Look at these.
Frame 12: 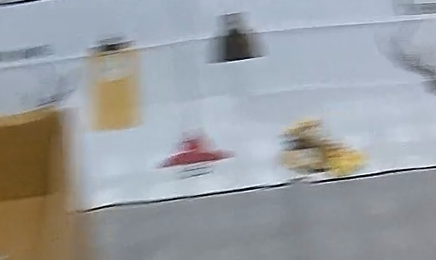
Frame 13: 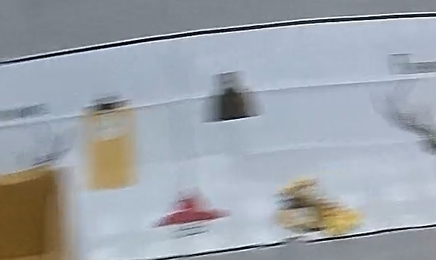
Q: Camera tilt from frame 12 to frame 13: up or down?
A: up
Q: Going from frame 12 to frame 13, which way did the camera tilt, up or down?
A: up
